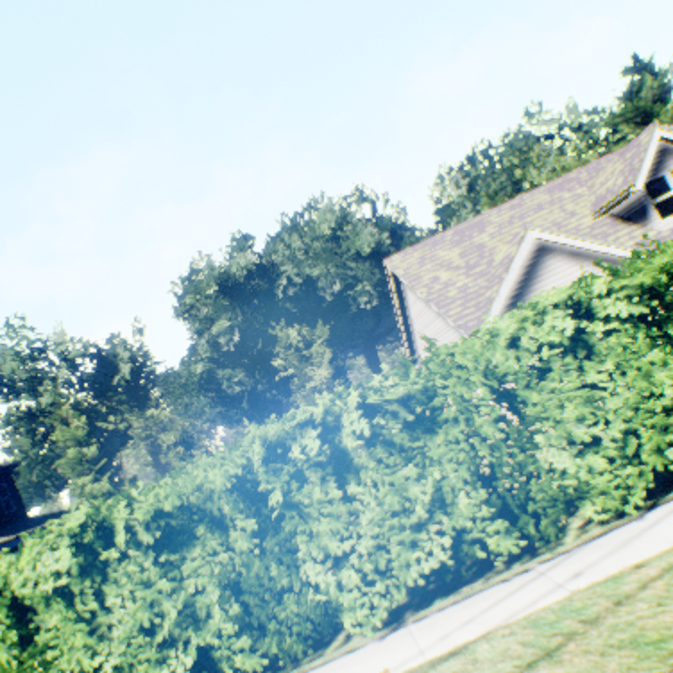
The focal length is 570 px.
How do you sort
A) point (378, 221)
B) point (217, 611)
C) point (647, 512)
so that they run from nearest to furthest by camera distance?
point (217, 611), point (647, 512), point (378, 221)

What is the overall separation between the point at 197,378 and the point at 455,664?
5015 cm

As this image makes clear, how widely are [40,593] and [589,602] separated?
685 cm

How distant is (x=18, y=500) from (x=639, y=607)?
3090 cm

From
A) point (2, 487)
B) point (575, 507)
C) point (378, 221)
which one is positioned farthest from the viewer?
point (378, 221)

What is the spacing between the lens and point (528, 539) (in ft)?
29.2

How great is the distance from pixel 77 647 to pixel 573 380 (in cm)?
760

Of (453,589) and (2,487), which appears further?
(2,487)

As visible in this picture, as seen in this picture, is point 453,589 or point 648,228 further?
point 648,228

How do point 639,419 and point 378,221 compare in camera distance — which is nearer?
point 639,419

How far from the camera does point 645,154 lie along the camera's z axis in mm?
19364

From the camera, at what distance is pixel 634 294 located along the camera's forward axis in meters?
8.40

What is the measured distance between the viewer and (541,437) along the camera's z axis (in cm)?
833

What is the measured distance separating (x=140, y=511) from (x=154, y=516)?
53cm

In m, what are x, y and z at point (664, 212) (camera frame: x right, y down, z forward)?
(14.86, -5.56, 28.54)

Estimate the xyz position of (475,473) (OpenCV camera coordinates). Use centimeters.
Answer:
(185, 191, 800)

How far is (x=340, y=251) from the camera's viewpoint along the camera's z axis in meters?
65.3

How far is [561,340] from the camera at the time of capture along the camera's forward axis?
27.5ft

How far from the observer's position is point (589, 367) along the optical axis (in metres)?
8.35

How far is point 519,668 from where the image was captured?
5.34 meters

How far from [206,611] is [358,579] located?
2124mm

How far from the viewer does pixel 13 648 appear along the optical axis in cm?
749

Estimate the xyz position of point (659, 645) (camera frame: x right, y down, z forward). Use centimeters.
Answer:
(263, 257, 489)
